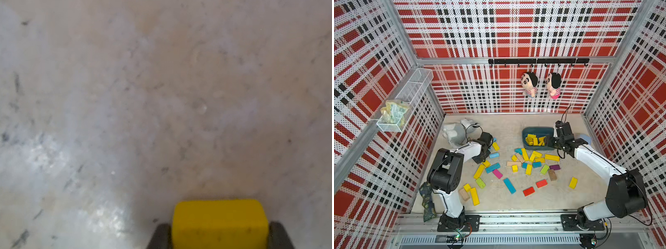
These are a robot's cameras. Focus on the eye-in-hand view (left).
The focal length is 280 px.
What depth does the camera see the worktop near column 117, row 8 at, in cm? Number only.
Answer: 9.2
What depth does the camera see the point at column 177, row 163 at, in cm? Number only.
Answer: 10.2
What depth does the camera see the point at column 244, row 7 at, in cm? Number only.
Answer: 8.7
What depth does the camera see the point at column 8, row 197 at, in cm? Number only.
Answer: 11.1
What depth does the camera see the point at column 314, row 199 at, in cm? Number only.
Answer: 10.0
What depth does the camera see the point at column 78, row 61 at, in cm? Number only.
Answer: 9.8
